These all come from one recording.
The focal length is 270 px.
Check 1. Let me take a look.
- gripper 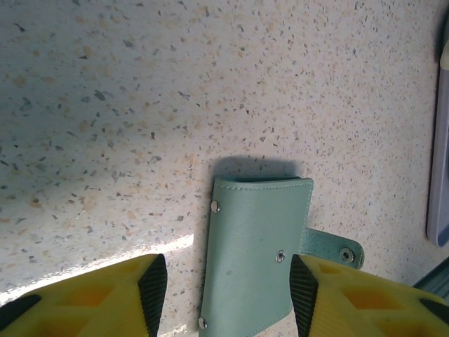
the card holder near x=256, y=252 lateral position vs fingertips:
17 millimeters right
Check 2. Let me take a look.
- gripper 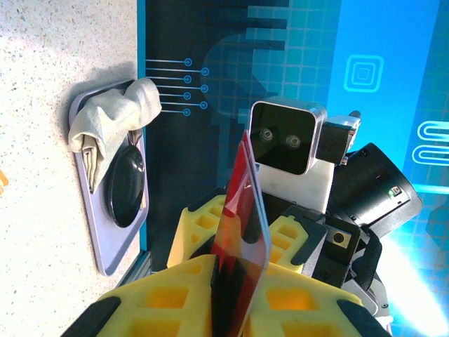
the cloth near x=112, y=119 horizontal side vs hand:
left
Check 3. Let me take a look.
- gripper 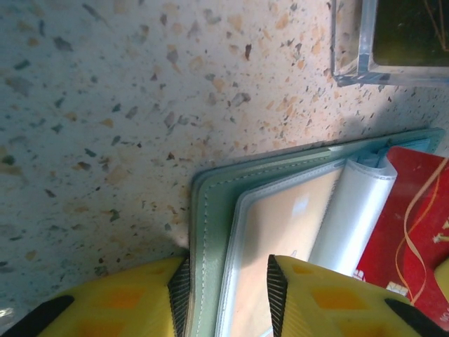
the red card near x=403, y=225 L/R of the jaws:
right
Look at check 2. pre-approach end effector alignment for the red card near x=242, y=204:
4 millimeters right; 29 millimeters up
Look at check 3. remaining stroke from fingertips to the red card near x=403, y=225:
31 millimeters
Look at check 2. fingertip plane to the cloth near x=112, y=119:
289 millimeters
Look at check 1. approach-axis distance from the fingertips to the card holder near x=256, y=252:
57 millimeters
